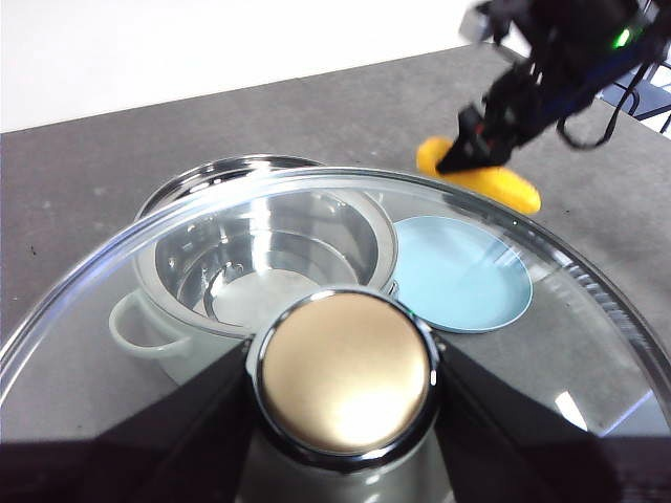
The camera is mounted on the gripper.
- Hey, which is nearer the camera, pixel <41, 334> or pixel <532, 451>?
- Pixel <532, 451>.
- Guess how far pixel <436, 463> is from the lens.
- 128 millimetres.
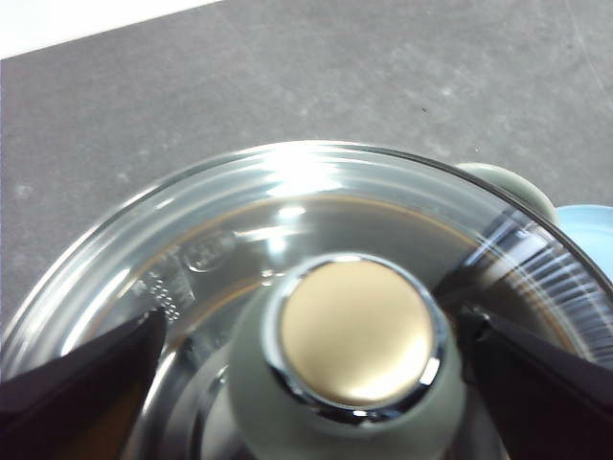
- Hey, which is nearer the camera, the lid @ <288, 220> or pixel <377, 135>?
- The lid @ <288, 220>.
- Guess how far pixel <443, 420> is from the lens.
- 118 millimetres.
